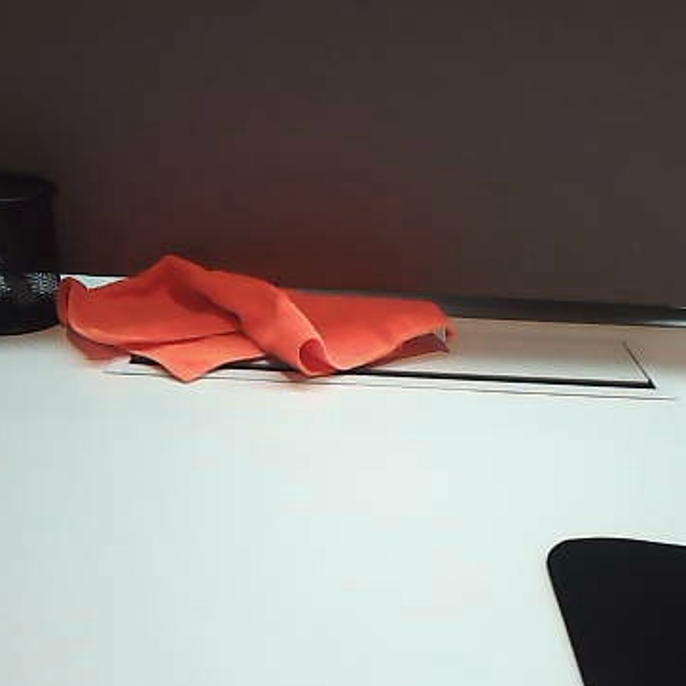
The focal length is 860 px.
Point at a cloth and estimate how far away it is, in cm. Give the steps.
Pixel: (241, 319)
Edge pixels: (60, 297), (407, 359)
Apparent span = sqrt((407 - 60)^2 + (359 - 297)^2) = 352 px
Physical span ≈ 26.6 cm
Depth = focal length * physical span / apparent span = 860 * 26.6 / 352 = 65.0 cm
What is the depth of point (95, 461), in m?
0.48
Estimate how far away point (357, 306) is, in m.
0.68
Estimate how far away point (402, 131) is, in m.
0.65
